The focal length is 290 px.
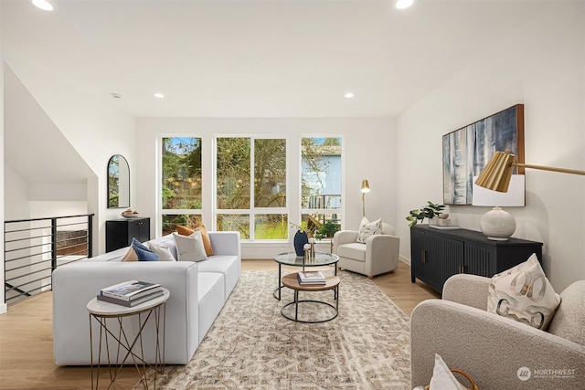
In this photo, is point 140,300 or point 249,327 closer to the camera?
point 140,300

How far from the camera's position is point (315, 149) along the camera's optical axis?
5699mm

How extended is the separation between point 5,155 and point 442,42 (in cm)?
579

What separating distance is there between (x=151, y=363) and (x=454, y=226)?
3322 millimetres

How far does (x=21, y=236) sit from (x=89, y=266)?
4.05 m

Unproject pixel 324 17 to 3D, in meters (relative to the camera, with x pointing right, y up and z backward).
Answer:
(0.26, 1.45, -2.41)

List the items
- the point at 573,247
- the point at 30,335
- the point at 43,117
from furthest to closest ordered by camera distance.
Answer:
the point at 43,117 → the point at 30,335 → the point at 573,247

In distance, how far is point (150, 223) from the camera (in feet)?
17.8

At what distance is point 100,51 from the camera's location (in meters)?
2.97

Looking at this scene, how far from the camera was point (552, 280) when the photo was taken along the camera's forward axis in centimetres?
225

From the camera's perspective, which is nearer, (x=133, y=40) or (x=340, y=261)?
(x=133, y=40)

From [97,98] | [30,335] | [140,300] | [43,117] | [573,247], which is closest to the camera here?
[140,300]

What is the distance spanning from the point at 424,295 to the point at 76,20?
440cm

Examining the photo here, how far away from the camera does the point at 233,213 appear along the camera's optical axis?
18.4ft

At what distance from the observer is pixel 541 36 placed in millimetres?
2369

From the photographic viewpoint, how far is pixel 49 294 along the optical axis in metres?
3.55

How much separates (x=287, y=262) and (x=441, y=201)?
2257 mm

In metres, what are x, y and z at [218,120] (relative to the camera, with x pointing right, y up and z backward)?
(-1.40, 1.41, -5.53)

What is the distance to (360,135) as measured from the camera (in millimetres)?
5570

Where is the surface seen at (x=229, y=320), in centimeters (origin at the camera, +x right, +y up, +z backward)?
(-59, -118, -276)

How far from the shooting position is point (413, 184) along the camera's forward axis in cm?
483

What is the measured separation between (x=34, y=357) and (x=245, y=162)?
406 centimetres

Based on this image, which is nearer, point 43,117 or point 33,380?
point 33,380
